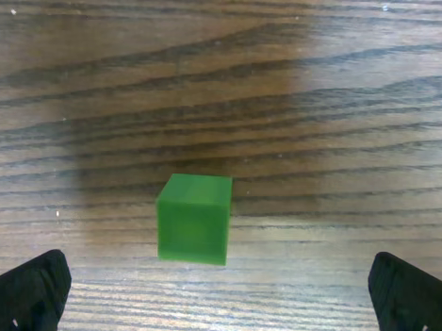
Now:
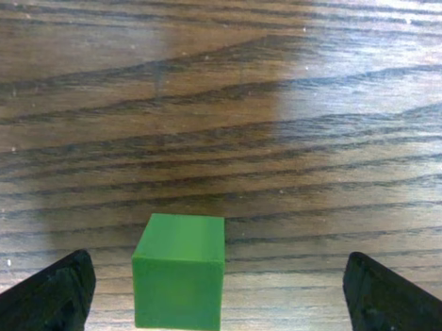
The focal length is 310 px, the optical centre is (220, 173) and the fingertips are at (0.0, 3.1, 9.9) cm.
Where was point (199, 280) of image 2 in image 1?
[209, 219]
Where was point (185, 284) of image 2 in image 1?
[198, 222]
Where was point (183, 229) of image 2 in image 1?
[197, 184]
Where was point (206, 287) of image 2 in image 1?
[215, 225]
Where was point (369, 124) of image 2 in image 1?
[354, 98]
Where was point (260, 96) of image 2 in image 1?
[261, 74]
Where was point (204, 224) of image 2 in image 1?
[215, 181]
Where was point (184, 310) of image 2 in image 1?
[197, 245]
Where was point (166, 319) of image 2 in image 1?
[183, 252]
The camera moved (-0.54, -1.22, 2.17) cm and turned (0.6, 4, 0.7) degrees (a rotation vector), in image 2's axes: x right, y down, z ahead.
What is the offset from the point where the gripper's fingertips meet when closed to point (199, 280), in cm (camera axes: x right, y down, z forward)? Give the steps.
Match in image 1: (209, 219)
Lens distortion: small
With the camera's turn undone = (209, 219) rotated by (-0.6, -4, -0.7) degrees = (188, 223)
Disparity in y = 223 - 280 = -57 px
Pixels from centre = 223 - 173 = 50 px
Depth = (focal length × move down - pixels from centre × move ahead) / disparity = (310 × (-1.22) - 50 × 2.17) / (-57) = (-378.2 - 108.5) / (-57) = -486.7 / (-57) = 8.5 cm
Right of the camera = (x - centre x) × depth / focal length = (199 - 220) × 8.5 / 310 = -0.6 cm
Down from the camera = (y - centre y) × depth / focal length = (280 - 173) × 8.5 / 310 = 2.9 cm
Offset = (right, down, depth) - fingertips = (-0.6, 2.9, 8.5) - (0.0, 3.1, 9.9) = (-0.6, -0.2, -1.4) cm
Would the fingertips close on that exact spot? yes
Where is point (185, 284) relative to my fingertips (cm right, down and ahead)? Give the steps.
Match in image 1: (198, 222)
Lens distortion: small
With the camera's turn undone = (198, 222) rotated by (-0.6, -4, -0.7) degrees = (177, 226)
Disparity in y = 226 - 284 = -58 px
Pixels from centre = 226 - 173 = 53 px
Depth = (focal length × move down - pixels from centre × move ahead) / disparity = (310 × (-1.22) - 53 × 2.17) / (-58) = (-378.2 - 115.01) / (-58) = -493.21 / (-58) = 8.5 cm
Right of the camera = (x - centre x) × depth / focal length = (185 - 220) × 8.5 / 310 = -1.0 cm
Down from the camera = (y - centre y) × depth / focal length = (284 - 173) × 8.5 / 310 = 3.0 cm
Offset = (right, down, depth) - fingertips = (-1.0, 3.0, 8.5) - (0.0, 3.1, 9.9) = (-1.0, -0.1, -1.4) cm
Would the fingertips close on that exact spot? yes
